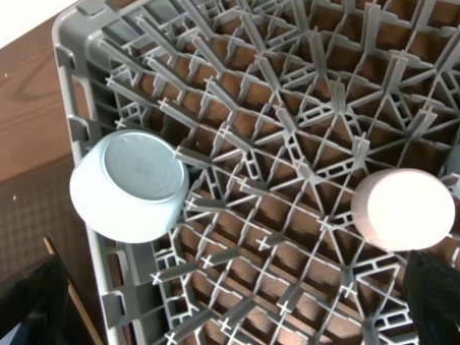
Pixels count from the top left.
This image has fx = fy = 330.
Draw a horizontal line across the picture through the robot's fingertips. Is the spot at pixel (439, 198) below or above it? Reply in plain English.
In the picture, the spot at pixel (439, 198) is above the robot's fingertips.
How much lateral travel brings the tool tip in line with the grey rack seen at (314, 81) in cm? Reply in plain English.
The left/right gap between the gripper fingers and the grey rack measures 8.3 cm right.
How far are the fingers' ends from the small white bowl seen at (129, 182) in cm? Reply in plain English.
The straight-line distance between the gripper tips and the small white bowl seen at (129, 182) is 22.7 cm.
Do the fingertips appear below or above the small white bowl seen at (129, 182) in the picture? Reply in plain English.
The fingertips appear below the small white bowl seen at (129, 182) in the picture.
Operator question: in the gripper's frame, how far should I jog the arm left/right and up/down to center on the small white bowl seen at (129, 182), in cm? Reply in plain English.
To line the gripper up with the small white bowl seen at (129, 182) in its own frame, it should move 9.9 cm left and 7.2 cm down.
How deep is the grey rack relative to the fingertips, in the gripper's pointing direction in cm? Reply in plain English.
The approach depth from the fingertips to the grey rack is about 29.7 cm.
